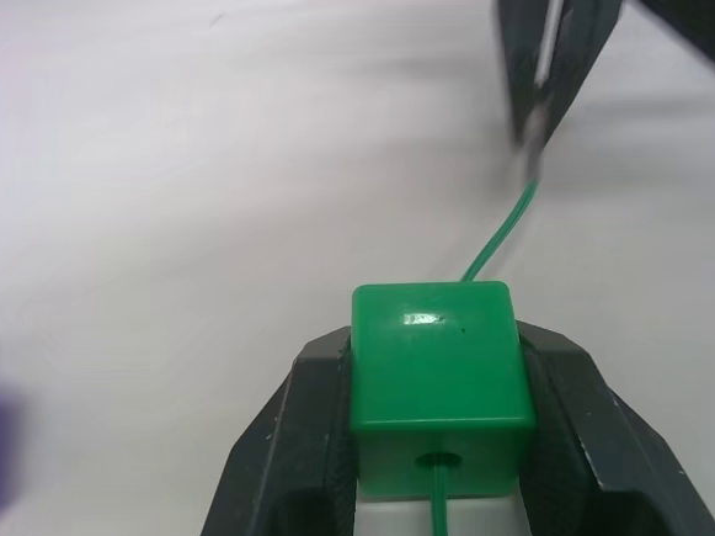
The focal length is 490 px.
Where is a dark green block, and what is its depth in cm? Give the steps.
Position in the image: (442, 370)
Edge pixels: (351, 389), (527, 389)
Size in the image = 527 - 351 = 176 px
Physical size ≈ 2.7 cm
Depth = focal length × physical size / size in the image = 490 × 2.7 / 176 = 7.5 cm
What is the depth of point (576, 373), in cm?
7.1
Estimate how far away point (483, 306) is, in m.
0.085
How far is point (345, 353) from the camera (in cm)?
8.1
